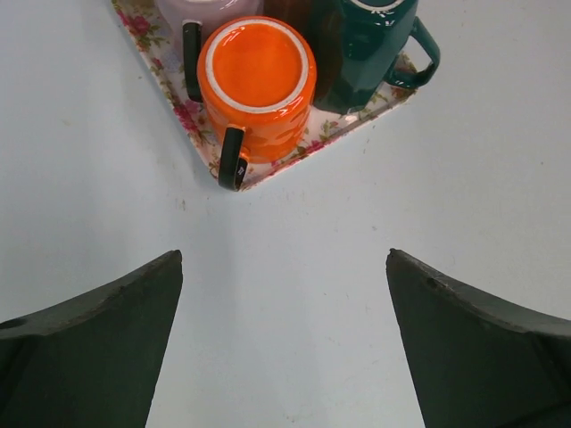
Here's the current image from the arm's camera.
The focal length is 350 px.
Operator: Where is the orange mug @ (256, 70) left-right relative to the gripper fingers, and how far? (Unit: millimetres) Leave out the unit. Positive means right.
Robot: -20
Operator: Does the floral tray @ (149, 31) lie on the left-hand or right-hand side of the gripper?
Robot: left
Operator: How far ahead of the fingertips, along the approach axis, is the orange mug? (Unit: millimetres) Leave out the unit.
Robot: 148
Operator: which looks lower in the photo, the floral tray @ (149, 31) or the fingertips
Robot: the fingertips
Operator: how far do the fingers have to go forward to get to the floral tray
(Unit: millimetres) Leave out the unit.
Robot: 262
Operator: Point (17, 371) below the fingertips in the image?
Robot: yes
